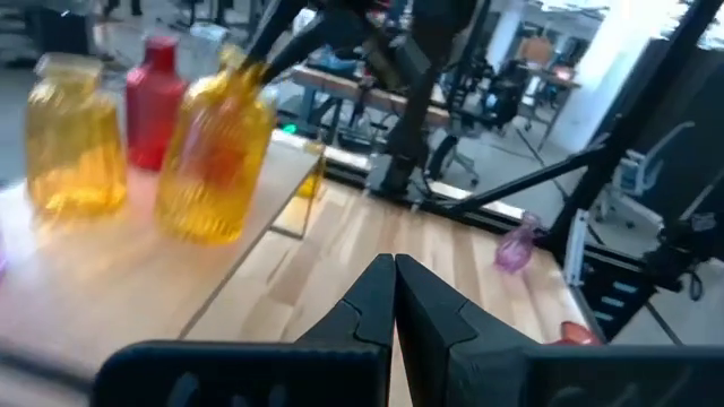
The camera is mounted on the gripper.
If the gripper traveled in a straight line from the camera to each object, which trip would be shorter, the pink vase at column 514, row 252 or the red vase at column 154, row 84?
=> the red vase
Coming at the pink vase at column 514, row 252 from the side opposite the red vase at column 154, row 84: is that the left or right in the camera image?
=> right
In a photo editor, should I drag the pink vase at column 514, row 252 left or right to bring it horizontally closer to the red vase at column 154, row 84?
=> left
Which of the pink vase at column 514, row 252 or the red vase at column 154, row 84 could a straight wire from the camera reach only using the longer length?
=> the pink vase
